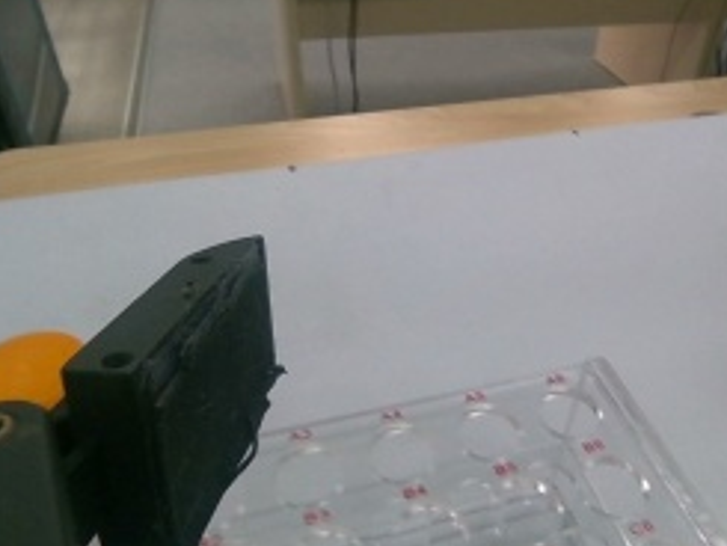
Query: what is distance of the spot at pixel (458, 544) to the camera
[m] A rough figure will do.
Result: The camera is 0.15 m from the spot at pixel (458, 544).
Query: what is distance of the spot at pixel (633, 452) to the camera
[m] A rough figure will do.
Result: The camera is 0.16 m from the spot at pixel (633, 452).
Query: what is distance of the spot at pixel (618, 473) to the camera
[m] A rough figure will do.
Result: The camera is 0.16 m from the spot at pixel (618, 473).
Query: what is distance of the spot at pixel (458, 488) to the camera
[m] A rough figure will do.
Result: The camera is 0.16 m from the spot at pixel (458, 488).
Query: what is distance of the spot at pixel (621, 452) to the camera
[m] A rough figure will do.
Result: The camera is 0.16 m from the spot at pixel (621, 452).
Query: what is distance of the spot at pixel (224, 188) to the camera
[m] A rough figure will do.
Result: The camera is 0.40 m from the spot at pixel (224, 188).
